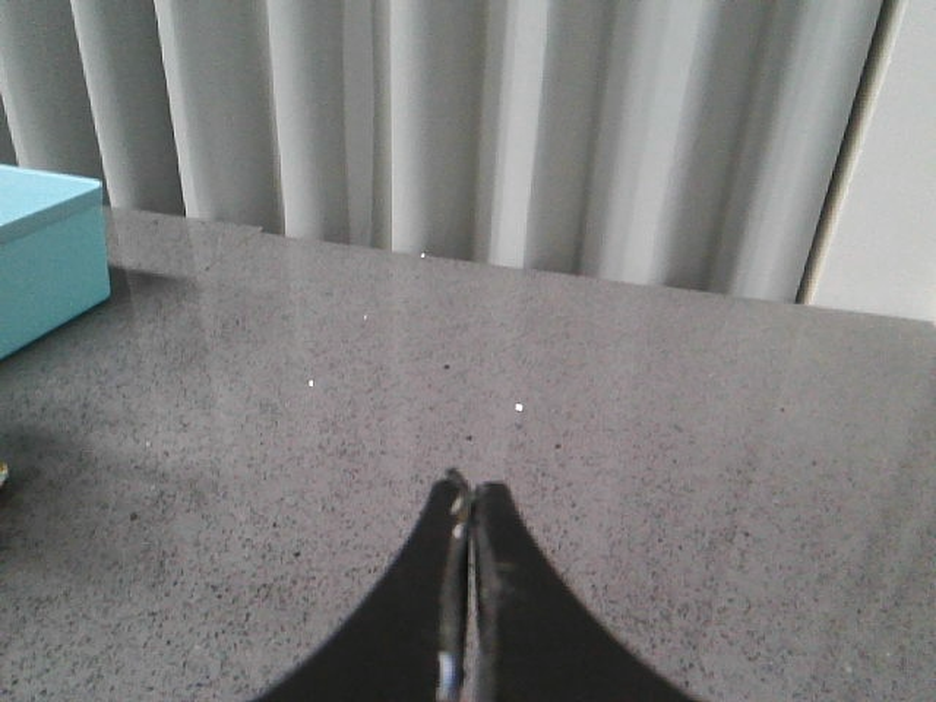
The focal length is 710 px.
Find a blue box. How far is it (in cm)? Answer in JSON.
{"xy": [53, 249], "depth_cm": 55.7}
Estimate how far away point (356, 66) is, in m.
0.70
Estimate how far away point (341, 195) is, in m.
0.76
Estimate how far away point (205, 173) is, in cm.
77.3
